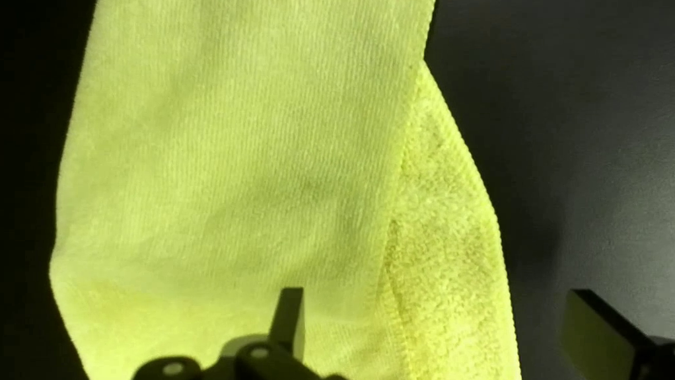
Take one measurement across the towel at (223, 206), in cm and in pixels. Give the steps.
Real size ≈ 17.6 cm
Endpoints: (56, 208), (489, 203)
Size in the image = √((489 - 56)² + (208 - 203)²) = 433 px
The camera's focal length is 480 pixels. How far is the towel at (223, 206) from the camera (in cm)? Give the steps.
Depth = focal length × real size / size in the image = 480 × 17.6 / 433 = 19.5 cm
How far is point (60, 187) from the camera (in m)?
0.201
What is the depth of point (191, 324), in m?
0.218
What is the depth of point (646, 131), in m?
0.177
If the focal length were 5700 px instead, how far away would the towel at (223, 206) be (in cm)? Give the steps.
Depth = focal length × real size / size in the image = 5700 × 17.6 / 433 = 231.7 cm
